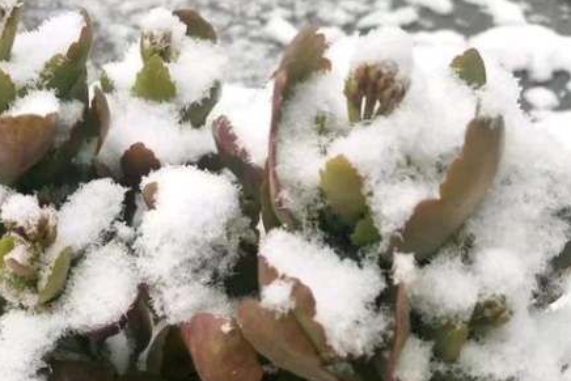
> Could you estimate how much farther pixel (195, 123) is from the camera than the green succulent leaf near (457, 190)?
Around 4.3 inches
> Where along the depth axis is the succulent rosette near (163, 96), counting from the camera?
Around 21.6 inches
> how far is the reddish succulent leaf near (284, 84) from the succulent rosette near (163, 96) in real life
Around 3.2 inches
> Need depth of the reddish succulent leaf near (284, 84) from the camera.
Around 18.9 inches
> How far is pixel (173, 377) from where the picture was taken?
Around 22.0 inches
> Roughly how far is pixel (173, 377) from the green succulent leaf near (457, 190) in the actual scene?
Around 5.9 inches
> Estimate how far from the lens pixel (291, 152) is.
Around 19.0 inches
